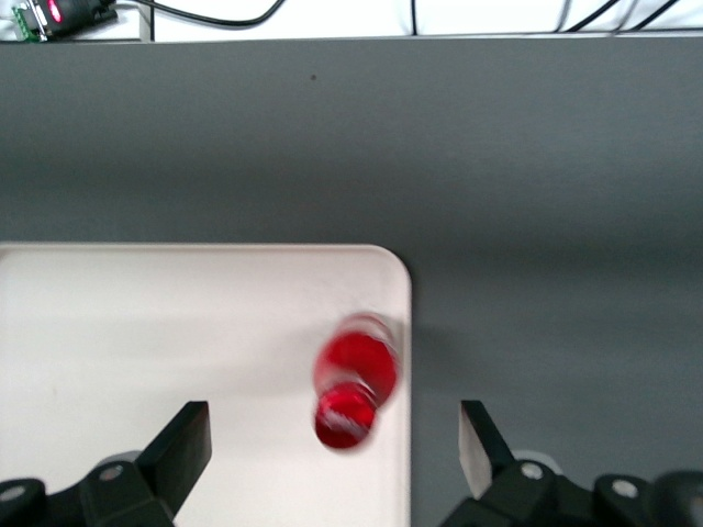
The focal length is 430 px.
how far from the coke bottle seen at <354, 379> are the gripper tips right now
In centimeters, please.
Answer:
5.1
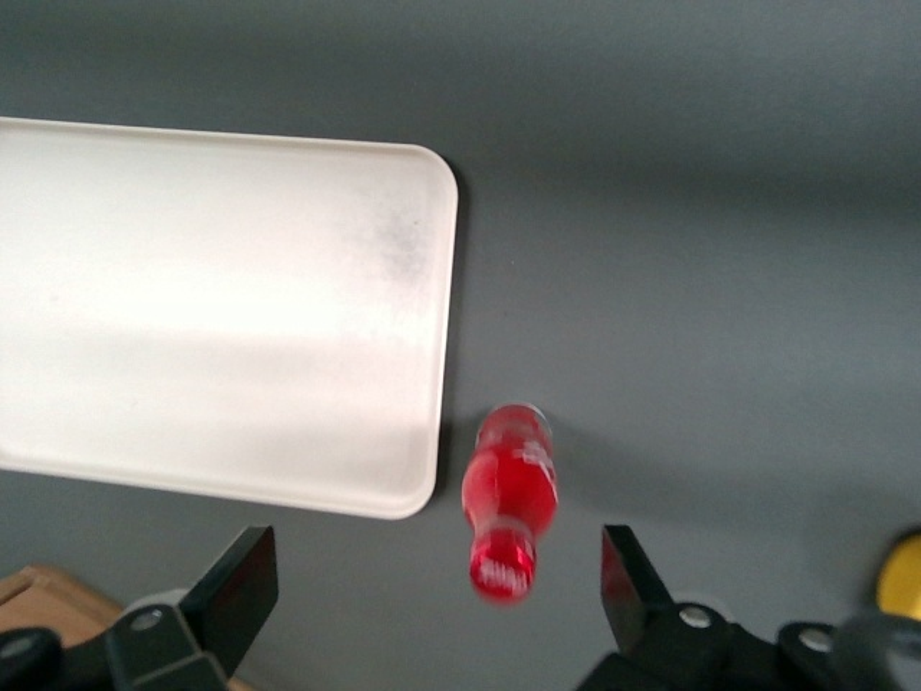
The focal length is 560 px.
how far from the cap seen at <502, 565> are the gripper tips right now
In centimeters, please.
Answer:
8.2
